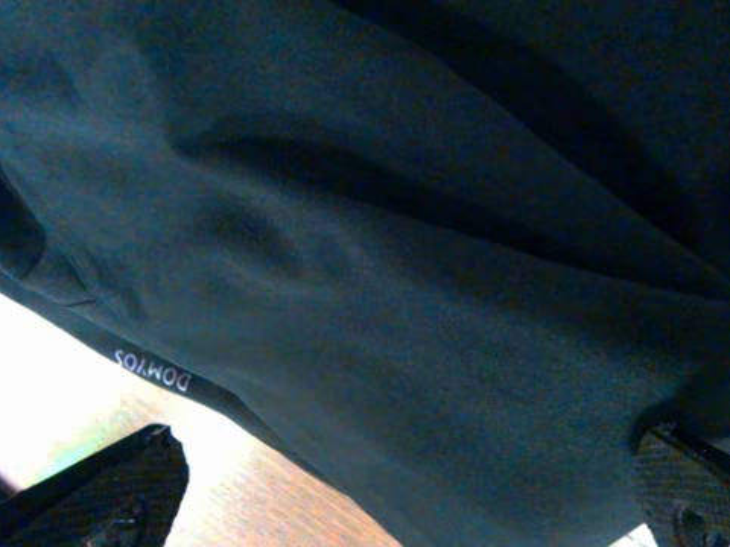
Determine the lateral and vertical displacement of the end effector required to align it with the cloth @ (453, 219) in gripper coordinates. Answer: right by 0.4 inches, up by 1.5 inches
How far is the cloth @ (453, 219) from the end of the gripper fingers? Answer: about 1.9 inches
